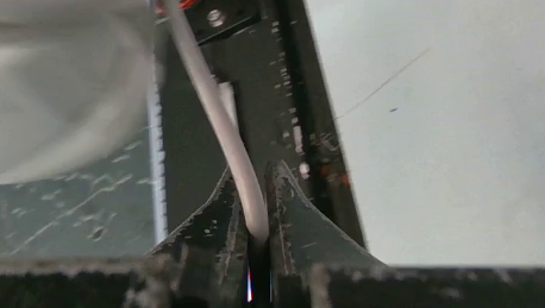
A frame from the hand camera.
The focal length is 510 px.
<question>Along the viewing direction, how far away is the spot at [503, 184]?</question>
<answer>290 millimeters</answer>
<question>Is the camera closer to the spot at [258, 266] than to the spot at [430, 140]?</question>
<answer>Yes</answer>
<question>Out of the spot at [499, 67] and the spot at [169, 178], which one is the farther away?</question>
<answer>The spot at [169, 178]</answer>
<question>What's the range from the camera to the spot at [382, 58]?</question>
<answer>349 millimeters</answer>
<question>Judging from the image, how far is the spot at [503, 184] from the spot at [499, 67]?</question>
<answer>73 millimeters</answer>
<question>the depth at the spot at [312, 178]?</question>
<answer>351 millimeters</answer>
